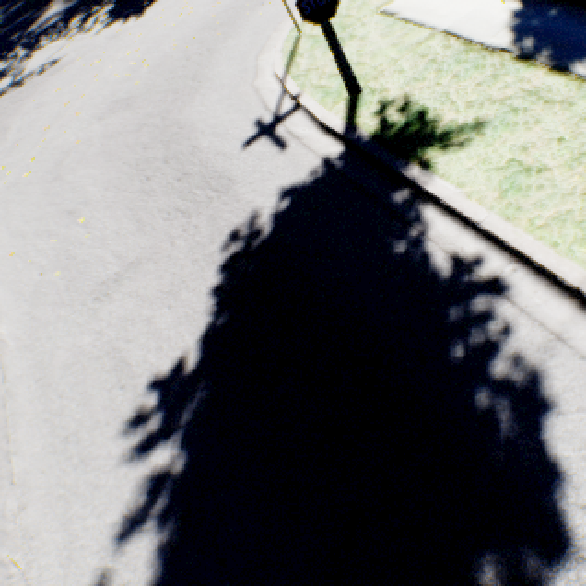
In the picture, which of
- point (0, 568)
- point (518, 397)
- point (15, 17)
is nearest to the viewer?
point (518, 397)

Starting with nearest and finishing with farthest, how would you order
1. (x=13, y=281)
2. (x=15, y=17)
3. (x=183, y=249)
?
(x=183, y=249) < (x=13, y=281) < (x=15, y=17)

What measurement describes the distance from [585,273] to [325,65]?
5.21 m

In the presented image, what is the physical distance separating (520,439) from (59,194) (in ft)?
24.6

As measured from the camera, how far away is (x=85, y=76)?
39.8 feet

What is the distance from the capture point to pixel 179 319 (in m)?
6.22

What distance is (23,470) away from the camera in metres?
5.91

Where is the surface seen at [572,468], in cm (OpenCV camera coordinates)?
(174, 106, 371)

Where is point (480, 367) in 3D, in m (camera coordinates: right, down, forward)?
(1.39, 0.52, 4.38)

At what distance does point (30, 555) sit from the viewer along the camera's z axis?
209 inches

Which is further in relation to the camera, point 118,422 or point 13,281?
point 13,281

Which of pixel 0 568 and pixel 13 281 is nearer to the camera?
pixel 0 568

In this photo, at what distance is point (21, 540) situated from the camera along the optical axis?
214 inches

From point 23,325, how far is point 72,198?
7.40 feet

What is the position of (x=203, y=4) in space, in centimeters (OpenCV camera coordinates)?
(-194, -626, 1220)

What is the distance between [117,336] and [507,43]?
5485 mm

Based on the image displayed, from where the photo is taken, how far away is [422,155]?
19.4 feet

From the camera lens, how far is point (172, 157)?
27.5ft

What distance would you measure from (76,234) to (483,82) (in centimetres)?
553

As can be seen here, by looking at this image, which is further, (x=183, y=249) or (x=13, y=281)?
(x=13, y=281)

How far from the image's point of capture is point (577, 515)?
3.56 metres

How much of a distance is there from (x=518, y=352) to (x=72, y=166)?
25.2 ft

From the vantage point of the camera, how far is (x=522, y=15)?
6.68m
